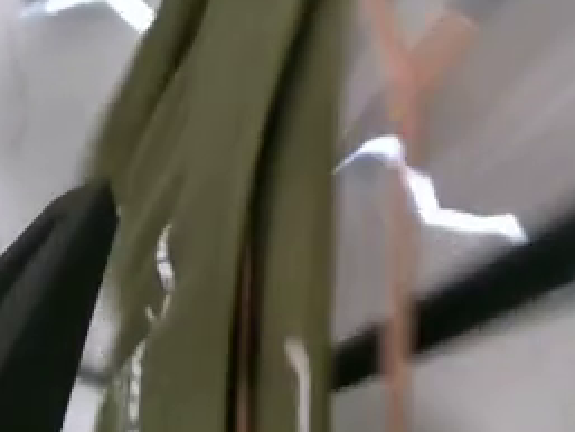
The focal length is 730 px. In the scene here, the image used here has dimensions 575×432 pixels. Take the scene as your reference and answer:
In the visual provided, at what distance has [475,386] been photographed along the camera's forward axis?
50.19 inches

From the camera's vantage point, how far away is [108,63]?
1.31 m

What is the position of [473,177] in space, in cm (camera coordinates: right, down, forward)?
(31.0, -6.3, 120.0)

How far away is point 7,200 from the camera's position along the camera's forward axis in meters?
1.18

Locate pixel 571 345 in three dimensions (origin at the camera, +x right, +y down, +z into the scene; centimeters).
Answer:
(54.4, 24.9, 136.1)

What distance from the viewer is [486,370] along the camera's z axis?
1294mm

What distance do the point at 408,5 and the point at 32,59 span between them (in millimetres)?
694

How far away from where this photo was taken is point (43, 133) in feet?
4.06

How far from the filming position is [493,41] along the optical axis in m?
0.91

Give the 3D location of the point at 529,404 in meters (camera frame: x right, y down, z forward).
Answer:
(0.438, 0.341, 1.290)

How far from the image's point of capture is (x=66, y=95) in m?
1.27

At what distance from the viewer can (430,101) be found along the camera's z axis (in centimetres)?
106.8

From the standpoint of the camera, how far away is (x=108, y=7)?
1290mm
